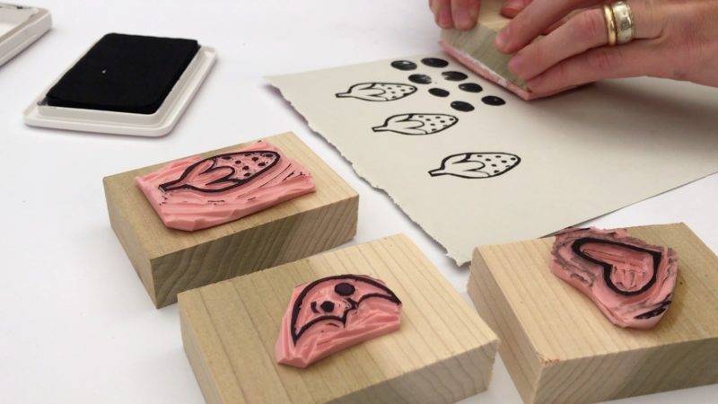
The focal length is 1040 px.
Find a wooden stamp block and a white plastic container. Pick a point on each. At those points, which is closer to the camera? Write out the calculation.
Wooden stamp block: pixel (231, 239), depth: about 37.3 cm
White plastic container: pixel (126, 119), depth: about 46.0 cm
Compare the depths: 37.3 < 46.0
Closer: wooden stamp block
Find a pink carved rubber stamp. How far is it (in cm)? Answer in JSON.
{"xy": [224, 186], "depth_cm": 38.7}
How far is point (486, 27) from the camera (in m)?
0.527
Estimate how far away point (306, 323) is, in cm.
33.3
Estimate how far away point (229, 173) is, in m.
0.395
